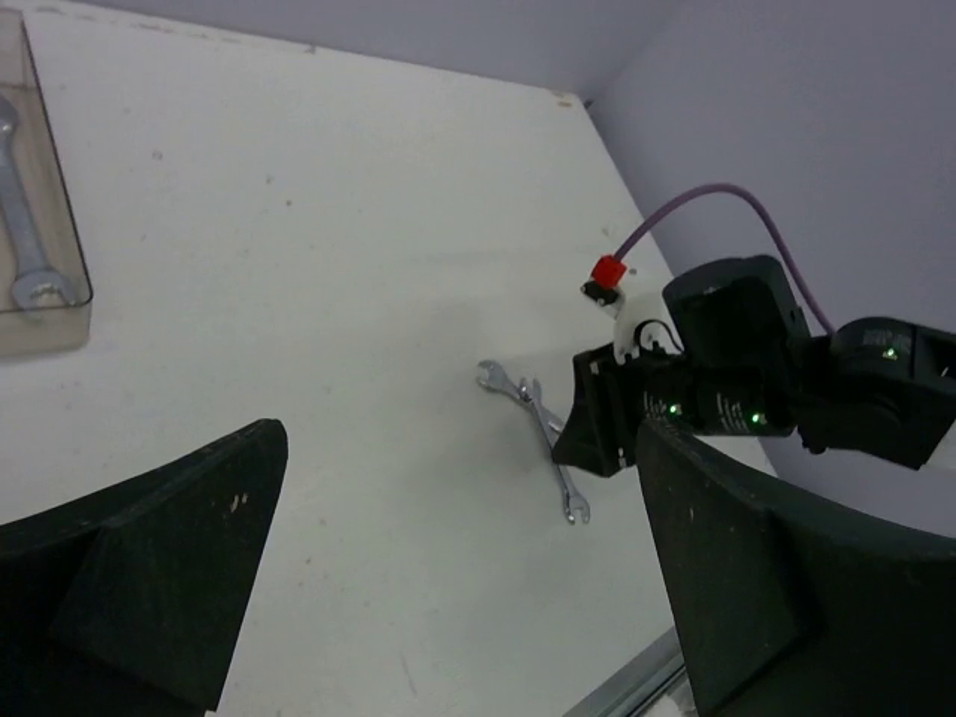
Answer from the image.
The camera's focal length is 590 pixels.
**Question:** Relative to the hand, does the silver wrench at <496, 380> fall on the left or right?
**Answer:** Right

**Question:** How far forward must the end effector still travel before its fingertips draw even with the silver wrench at <496, 380> in centimeters?
**Answer:** Around 26.2 centimeters

